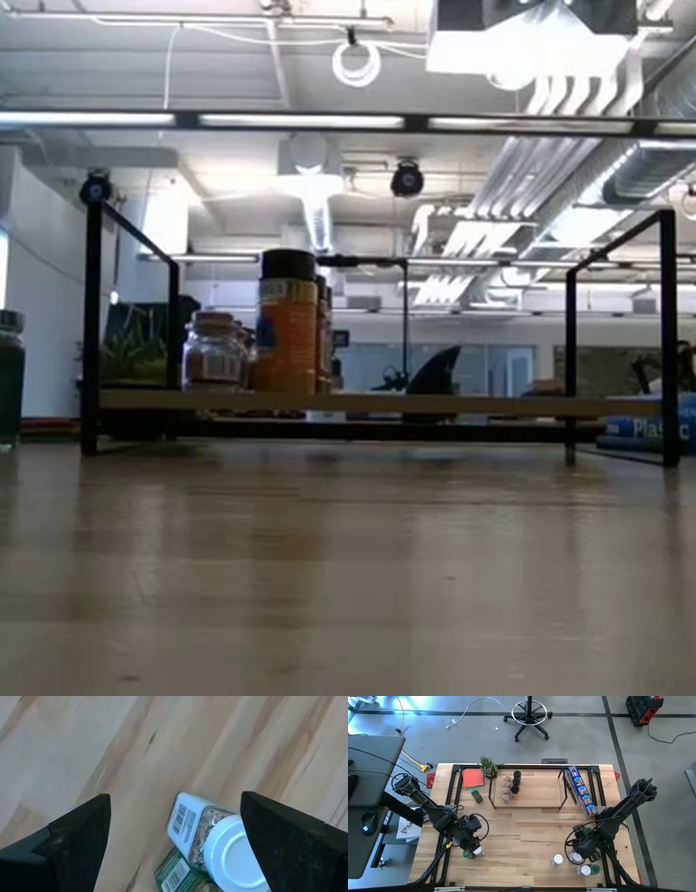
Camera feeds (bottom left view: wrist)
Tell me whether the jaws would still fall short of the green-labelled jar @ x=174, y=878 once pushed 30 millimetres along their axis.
yes

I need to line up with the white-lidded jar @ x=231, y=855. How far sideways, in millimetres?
I'd say 36 millimetres right.

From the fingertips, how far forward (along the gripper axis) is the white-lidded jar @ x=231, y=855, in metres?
Around 0.020 metres forward.

